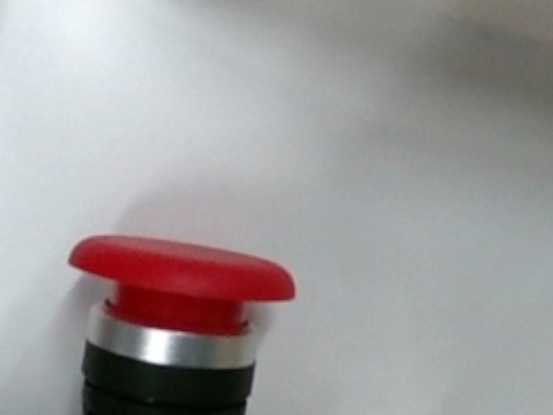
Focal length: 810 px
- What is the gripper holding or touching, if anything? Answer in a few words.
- No gripper is visible.
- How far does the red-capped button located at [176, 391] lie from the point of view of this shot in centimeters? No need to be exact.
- Looking through the camera, the red-capped button located at [176, 391] is about 12cm away.
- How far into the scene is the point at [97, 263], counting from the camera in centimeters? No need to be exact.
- The distance between the lens and the point at [97, 263] is 13cm.
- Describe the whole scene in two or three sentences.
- A red mushroom-shaped push button with a silver metal collar and a black ribbed body sits at the lower left, partly cut off by the bottom edge. Behind it is a plain, blurry whitish-grey surface with soft shadows. Nothing else is clearly visible.
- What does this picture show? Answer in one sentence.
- It shows a red mushroom-head push button with a silver ring and black base against a pale, plain background.
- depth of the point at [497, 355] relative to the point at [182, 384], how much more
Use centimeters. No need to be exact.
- Seen from the camera, the point at [497, 355] lies further off than the point at [182, 384] by about 5cm.
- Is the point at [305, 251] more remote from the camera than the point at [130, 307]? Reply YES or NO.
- YES
